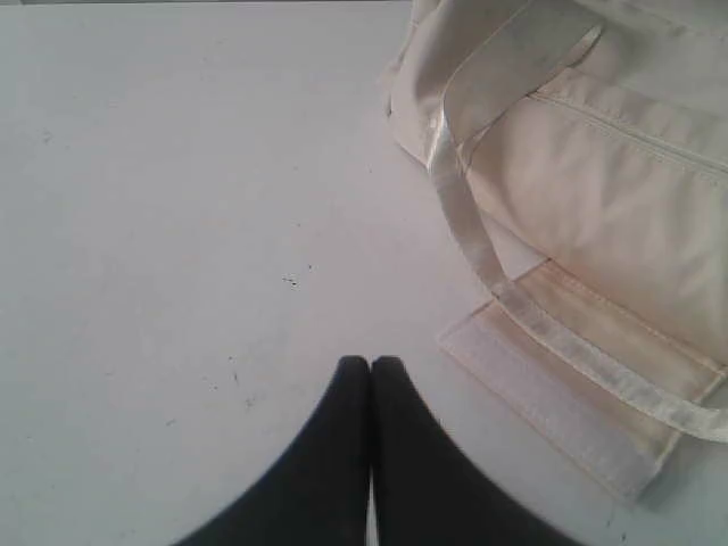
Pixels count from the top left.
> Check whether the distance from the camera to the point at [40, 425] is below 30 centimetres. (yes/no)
yes
